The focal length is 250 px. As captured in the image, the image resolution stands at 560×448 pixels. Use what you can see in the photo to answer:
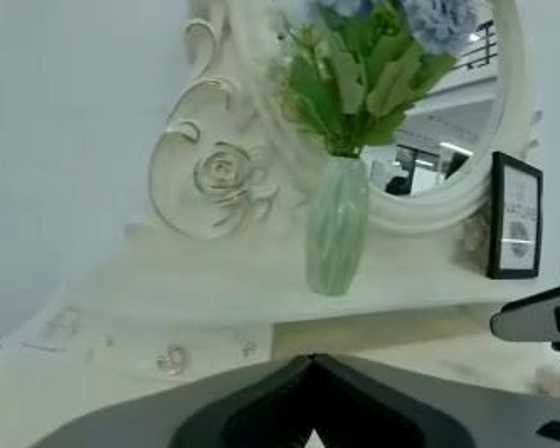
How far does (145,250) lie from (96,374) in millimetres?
147

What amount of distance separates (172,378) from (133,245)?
0.163 meters

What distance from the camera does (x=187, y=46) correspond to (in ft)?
0.932

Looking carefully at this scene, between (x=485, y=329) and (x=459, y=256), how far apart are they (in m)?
0.134

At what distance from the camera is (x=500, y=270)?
1.030ft

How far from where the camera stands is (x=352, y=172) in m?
0.205

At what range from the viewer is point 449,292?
0.266 metres

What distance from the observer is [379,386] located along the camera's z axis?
0.237 feet

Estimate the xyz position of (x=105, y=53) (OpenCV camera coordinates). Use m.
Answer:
(-0.235, -0.226, 0.272)

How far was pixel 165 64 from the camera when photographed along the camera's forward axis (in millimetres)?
290

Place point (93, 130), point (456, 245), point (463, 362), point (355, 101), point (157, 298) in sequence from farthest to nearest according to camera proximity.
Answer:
point (456, 245), point (93, 130), point (463, 362), point (157, 298), point (355, 101)

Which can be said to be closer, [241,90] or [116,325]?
[116,325]

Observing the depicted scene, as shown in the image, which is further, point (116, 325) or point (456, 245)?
point (456, 245)

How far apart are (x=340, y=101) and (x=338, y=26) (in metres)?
0.058

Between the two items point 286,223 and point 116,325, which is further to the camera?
point 286,223

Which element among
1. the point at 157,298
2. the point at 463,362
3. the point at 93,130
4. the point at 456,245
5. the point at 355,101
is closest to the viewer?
the point at 355,101

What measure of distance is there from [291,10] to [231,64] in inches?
3.98

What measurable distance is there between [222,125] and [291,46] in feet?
0.371

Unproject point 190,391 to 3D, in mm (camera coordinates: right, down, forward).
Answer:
(-32, 58, 77)

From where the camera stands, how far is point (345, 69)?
0.531 feet

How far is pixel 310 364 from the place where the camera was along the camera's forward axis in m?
0.094

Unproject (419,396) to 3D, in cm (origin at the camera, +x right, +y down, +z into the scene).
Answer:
(4.4, 5.5, 6.4)

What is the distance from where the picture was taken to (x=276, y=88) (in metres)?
0.236
